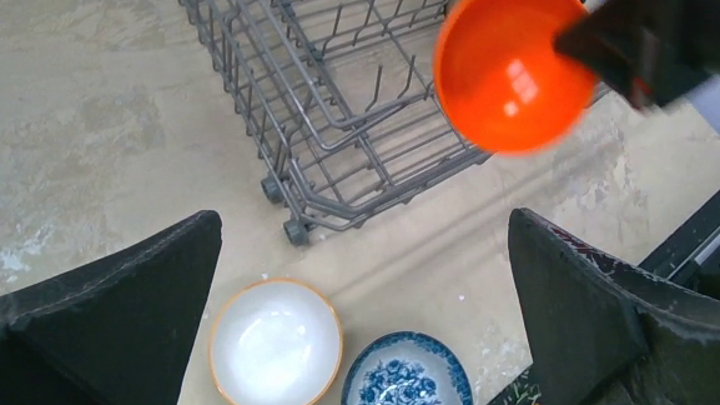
* **fingertip-to-blue-and-white bowl located at (407,386) distance:** 383 mm
* **side offset from the fingertips to the white bowl located at (277,334):** 97 mm left
* **the white bowl located at (277,334) approach depth from the fingertips:** 89 mm
